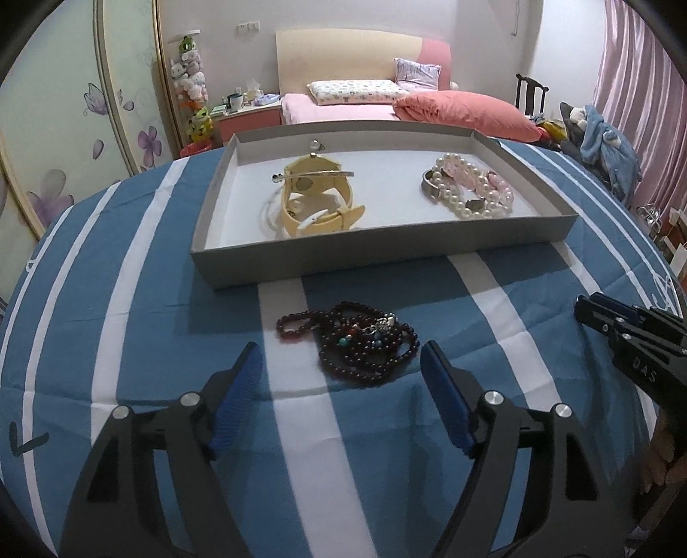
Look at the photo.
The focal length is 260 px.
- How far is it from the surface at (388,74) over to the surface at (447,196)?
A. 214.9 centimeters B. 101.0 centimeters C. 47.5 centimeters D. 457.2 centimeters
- A.
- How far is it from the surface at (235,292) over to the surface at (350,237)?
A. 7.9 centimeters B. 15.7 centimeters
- A.
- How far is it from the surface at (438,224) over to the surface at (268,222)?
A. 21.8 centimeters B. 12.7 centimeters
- B.
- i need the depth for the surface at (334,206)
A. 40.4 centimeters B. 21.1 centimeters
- B.
